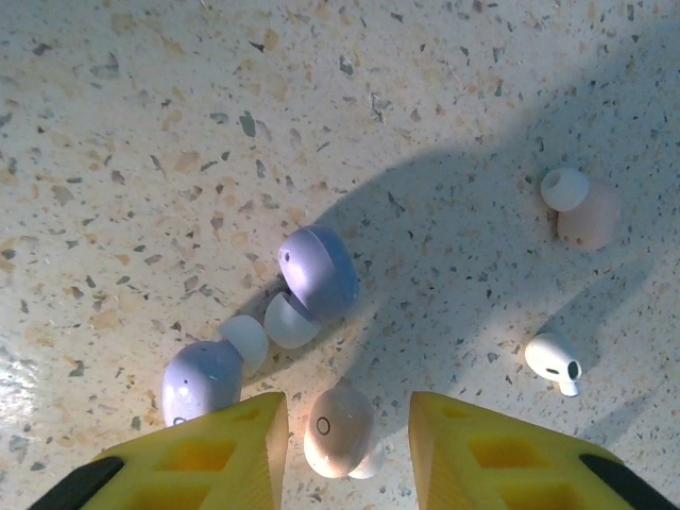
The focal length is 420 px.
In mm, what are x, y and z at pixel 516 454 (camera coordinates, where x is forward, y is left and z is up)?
(70, -30, -33)

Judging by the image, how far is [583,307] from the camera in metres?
0.14

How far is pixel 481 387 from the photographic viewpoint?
0.422ft

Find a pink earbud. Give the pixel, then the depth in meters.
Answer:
(338, 426), 0.093 meters

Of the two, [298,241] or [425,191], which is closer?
[298,241]

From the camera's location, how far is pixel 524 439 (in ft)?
0.23

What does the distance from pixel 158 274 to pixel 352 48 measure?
0.07 m

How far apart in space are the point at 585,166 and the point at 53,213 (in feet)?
0.47

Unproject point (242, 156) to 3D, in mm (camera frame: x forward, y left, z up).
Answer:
(89, 21, 22)

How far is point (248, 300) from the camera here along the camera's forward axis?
95mm

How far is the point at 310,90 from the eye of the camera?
0.09m

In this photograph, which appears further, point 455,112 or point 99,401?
point 455,112

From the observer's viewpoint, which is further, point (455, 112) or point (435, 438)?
point (455, 112)

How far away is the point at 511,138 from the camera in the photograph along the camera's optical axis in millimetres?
116

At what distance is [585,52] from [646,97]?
32mm

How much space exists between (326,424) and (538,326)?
0.260 ft

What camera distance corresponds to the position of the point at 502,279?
0.12 meters

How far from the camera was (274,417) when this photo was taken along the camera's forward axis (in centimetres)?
8.0
